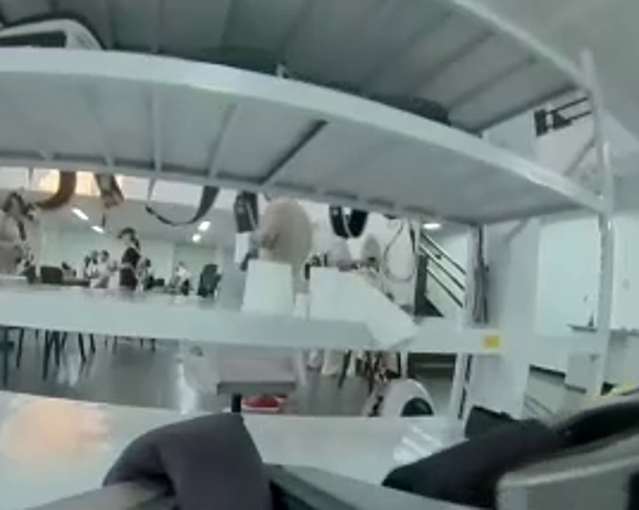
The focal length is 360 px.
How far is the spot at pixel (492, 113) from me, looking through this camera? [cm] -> ~150.2 centimeters
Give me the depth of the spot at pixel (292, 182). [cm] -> ~125.7 centimeters
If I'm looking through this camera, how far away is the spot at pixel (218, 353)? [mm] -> ~1461 millimeters
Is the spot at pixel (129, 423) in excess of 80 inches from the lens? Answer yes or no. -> no
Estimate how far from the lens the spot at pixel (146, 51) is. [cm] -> ~111.9 centimeters
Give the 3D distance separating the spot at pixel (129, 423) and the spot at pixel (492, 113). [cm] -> ~180.1 centimeters
